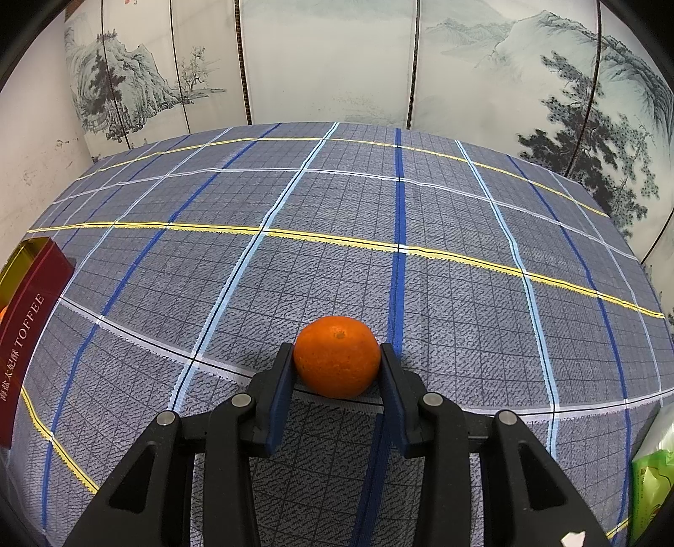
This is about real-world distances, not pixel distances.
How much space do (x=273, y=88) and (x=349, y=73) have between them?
0.758ft

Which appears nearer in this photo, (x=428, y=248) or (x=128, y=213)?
(x=428, y=248)

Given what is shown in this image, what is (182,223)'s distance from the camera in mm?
205

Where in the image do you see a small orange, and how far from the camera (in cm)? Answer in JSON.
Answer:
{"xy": [337, 358], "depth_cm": 9.6}

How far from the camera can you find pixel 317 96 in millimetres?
598

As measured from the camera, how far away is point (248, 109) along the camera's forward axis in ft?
2.12

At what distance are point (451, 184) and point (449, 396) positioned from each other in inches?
8.80

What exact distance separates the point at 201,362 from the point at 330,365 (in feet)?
0.25

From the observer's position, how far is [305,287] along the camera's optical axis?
0.16 m

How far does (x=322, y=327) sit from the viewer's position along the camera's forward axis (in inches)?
4.12

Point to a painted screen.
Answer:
[329,59]

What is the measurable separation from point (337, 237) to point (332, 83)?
0.65 meters

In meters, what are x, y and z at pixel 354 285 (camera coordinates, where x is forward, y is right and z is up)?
(0.157, 0.012, 0.000)

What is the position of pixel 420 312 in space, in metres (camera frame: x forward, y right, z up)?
(0.143, 0.049, -0.016)

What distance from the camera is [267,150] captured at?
303 millimetres

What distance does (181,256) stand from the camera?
0.578 feet

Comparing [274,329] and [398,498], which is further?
[274,329]

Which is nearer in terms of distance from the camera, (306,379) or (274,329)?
(306,379)

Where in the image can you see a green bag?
[653,488]

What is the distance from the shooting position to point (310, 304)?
0.486ft
